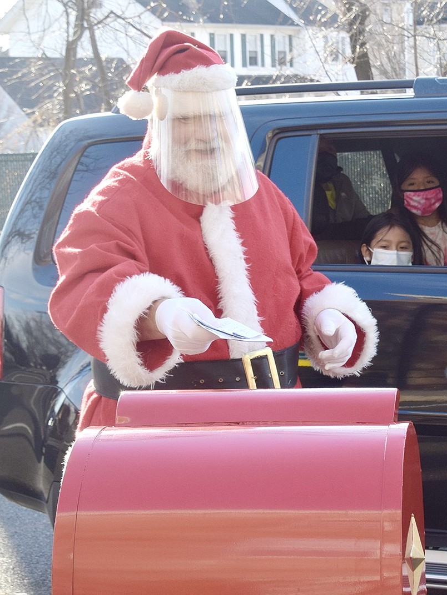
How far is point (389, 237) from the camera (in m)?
3.369
